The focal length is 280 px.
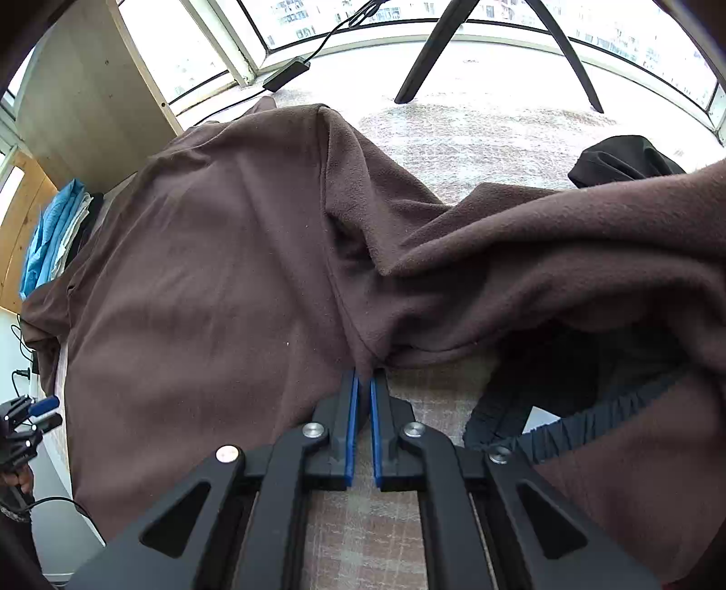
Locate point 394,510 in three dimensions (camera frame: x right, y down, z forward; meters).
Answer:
(0.016, 0.105, 0.113)

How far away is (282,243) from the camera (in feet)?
0.509

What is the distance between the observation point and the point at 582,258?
6.6 cm

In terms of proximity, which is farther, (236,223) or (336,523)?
(236,223)

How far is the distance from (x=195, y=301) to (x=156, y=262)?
7.7 centimetres

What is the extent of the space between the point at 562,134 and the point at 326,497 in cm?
29.5

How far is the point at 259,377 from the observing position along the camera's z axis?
140mm

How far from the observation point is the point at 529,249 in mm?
81

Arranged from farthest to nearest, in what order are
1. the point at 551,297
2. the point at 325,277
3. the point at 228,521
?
the point at 325,277
the point at 551,297
the point at 228,521

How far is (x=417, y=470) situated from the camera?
0.068 m

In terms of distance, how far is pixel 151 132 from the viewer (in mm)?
240

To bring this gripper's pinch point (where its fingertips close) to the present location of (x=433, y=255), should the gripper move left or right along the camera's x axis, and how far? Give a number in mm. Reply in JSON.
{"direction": "right", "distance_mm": 26}

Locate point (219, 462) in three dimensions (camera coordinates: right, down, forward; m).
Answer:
(-0.040, 0.045, 0.062)

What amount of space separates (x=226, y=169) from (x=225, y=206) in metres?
0.045

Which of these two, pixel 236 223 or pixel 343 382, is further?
pixel 236 223

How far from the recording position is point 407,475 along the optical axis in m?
0.067

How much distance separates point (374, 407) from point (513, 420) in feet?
0.199

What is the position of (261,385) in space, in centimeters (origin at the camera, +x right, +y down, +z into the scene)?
(-5.5, 4.4, 13.8)

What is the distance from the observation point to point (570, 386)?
9.4 cm

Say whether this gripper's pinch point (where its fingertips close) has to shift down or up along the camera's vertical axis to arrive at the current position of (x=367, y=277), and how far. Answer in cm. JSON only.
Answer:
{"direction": "up", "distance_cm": 4.9}

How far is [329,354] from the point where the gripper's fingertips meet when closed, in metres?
0.022

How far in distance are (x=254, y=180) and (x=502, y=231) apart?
0.565 feet

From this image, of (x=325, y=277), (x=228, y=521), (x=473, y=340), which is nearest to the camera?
(x=228, y=521)

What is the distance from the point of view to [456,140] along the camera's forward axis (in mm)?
166

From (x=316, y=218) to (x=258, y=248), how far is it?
0.042 m

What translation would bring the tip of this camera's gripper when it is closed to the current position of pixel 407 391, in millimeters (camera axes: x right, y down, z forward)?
(20, 6, 0)

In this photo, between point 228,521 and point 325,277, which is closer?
point 228,521
